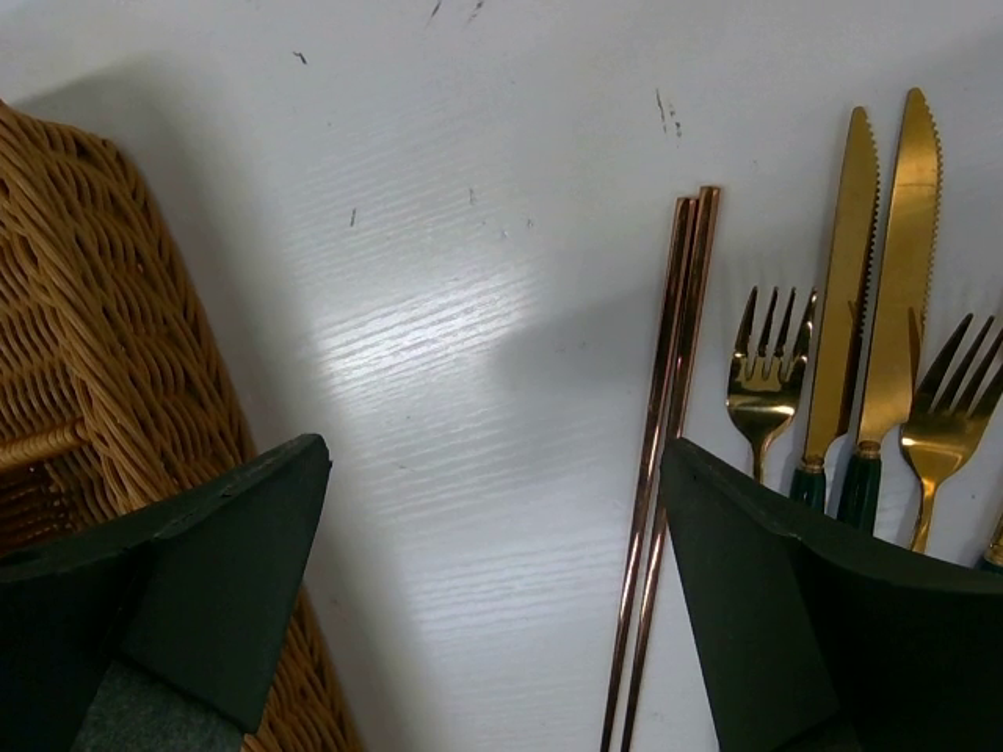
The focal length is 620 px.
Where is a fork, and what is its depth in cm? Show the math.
Pixel: (764, 384)
Edge pixels: (730, 374), (799, 388)
Apparent span = √((799 − 730)² + (388 − 374)²) = 70 px
Actual span ≈ 2.3 cm
Distance from the camera = focal length × actual span ÷ apparent span = 620 × 2.3 ÷ 70 = 20.4 cm
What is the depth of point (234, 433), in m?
0.246
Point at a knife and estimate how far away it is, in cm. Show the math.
Pixel: (911, 235)
Edge pixels: (874, 307), (924, 316)
Apparent span = √((924 − 874)² + (316 − 307)²) = 51 px
Actual span ≈ 1.5 cm
Distance from the camera = focal length × actual span ÷ apparent span = 620 × 1.5 ÷ 51 = 18.2 cm
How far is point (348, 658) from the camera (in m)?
0.268
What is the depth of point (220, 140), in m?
0.235
